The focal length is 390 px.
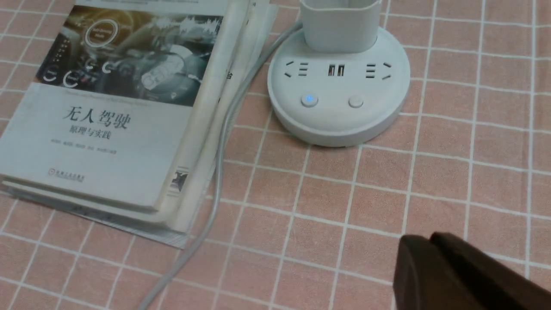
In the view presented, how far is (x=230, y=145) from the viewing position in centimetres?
39.3

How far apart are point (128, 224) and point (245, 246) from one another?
11.7 centimetres

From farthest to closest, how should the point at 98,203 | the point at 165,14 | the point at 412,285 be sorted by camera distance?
the point at 165,14, the point at 98,203, the point at 412,285

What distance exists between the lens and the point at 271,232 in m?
0.354

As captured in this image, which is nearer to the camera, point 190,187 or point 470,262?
point 470,262

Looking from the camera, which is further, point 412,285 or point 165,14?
point 165,14

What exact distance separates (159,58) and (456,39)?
11.95 inches

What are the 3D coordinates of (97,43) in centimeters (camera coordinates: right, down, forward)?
(-19.9, -12.7, 41.9)

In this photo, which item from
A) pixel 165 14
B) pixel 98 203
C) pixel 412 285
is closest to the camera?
pixel 412 285

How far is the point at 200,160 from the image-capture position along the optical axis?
0.381 m

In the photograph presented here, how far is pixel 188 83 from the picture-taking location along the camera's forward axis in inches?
15.04

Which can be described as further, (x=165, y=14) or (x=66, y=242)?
(x=165, y=14)

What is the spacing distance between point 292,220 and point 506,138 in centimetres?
20.9

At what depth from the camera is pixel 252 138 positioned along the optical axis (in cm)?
39.2

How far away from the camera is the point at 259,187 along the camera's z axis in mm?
372

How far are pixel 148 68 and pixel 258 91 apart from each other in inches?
4.43

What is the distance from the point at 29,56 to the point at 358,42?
41.1 cm

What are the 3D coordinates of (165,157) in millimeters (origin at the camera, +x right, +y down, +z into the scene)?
(-108, -4, 357)

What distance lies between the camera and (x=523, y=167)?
0.346 meters

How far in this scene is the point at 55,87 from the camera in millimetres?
405

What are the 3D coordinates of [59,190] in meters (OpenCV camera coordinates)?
(-0.208, 0.026, 0.364)

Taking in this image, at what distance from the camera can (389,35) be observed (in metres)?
0.383

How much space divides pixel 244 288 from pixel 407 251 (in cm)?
26.2
